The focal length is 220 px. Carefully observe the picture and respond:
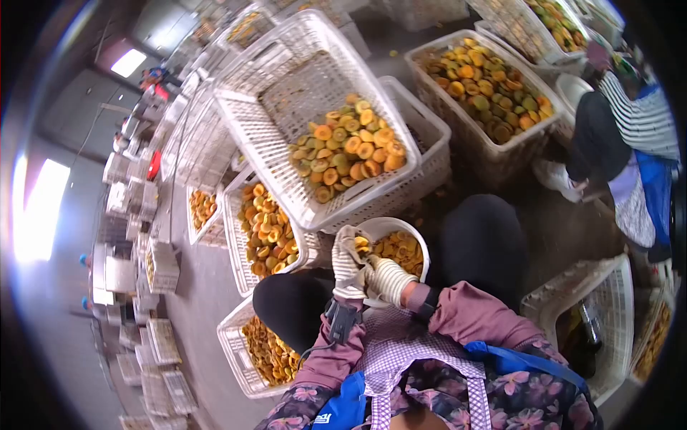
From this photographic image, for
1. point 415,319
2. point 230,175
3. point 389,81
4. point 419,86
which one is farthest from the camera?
point 230,175

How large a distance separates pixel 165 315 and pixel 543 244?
10.988 ft

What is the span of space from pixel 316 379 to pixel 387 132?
58.6 cm

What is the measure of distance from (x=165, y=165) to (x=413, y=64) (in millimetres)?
1241

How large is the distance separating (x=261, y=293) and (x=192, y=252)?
1519mm

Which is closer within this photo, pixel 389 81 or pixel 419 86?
pixel 389 81

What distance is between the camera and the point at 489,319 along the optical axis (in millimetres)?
277

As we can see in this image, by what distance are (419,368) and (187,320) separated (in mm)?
2096

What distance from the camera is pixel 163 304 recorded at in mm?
1838

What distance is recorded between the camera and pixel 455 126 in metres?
0.657

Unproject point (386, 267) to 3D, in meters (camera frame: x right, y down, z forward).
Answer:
(0.062, 0.087, 0.394)

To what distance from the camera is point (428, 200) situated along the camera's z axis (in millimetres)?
824

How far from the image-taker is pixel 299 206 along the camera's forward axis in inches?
24.19

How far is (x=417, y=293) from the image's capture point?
0.354 metres

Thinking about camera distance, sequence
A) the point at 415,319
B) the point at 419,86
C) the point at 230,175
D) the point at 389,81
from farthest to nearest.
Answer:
the point at 230,175 > the point at 419,86 > the point at 389,81 > the point at 415,319

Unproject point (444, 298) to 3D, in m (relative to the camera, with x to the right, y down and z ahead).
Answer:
(0.149, 0.127, 0.322)

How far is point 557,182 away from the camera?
1.719 ft

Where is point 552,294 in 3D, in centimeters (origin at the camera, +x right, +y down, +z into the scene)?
(60.6, 22.7, 42.5)

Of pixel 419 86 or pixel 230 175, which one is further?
pixel 230 175

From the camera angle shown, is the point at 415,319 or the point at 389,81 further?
the point at 389,81

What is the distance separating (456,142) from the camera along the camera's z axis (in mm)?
732

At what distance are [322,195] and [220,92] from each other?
0.469m

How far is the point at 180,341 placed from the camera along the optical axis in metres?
1.430
